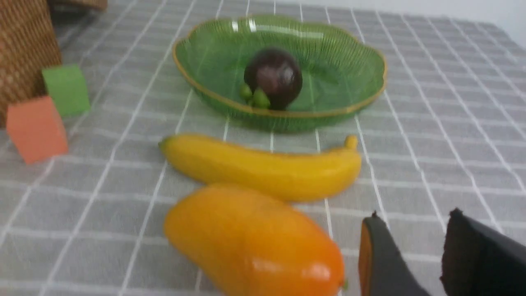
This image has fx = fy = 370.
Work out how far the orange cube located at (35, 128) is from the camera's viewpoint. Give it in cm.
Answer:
30.9 cm
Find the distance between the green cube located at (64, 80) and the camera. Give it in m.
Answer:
0.363 m
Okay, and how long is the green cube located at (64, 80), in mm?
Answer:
49 mm
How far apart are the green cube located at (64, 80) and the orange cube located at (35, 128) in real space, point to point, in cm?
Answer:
7.4 cm
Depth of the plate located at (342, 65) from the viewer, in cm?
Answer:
48.0 cm
